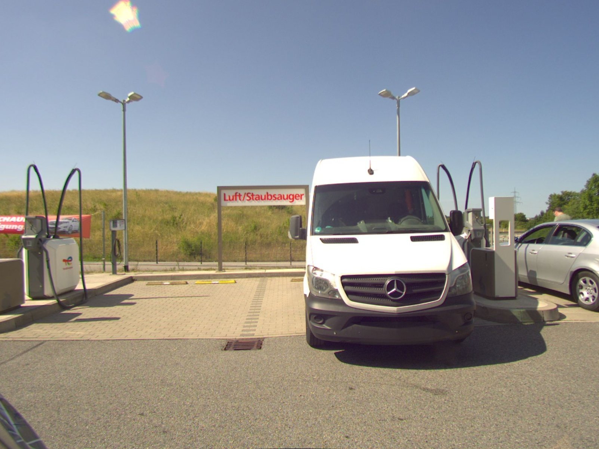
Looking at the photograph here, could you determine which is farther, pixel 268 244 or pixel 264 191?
pixel 268 244

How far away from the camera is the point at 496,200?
606 centimetres

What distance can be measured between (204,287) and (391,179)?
5.66m

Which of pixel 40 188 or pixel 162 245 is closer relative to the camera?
pixel 40 188

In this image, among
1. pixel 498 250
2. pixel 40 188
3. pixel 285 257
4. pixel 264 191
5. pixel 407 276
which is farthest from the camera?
pixel 285 257

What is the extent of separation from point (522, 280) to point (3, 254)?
1245 inches

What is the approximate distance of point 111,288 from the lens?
8708mm

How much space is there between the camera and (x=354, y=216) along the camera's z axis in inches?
230

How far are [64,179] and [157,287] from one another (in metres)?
3.17

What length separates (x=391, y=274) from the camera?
3752 mm

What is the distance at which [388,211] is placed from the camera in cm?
610

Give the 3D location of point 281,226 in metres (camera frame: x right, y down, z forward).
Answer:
(-2.00, 0.24, 41.03)

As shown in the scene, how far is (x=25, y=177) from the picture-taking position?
7.23 metres

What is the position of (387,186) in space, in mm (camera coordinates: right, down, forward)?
(1218, -515, 5164)

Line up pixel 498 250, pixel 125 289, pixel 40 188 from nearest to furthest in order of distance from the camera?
pixel 498 250, pixel 40 188, pixel 125 289

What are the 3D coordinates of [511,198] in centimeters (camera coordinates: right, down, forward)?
(342, -41, 601)

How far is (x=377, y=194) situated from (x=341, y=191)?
2.35ft

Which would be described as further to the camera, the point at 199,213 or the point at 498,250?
the point at 199,213

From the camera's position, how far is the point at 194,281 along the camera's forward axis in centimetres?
988

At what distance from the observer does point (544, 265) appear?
7136mm

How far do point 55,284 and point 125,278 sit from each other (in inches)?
128

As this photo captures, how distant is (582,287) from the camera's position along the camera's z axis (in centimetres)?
628

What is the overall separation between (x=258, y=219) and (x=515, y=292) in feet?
123
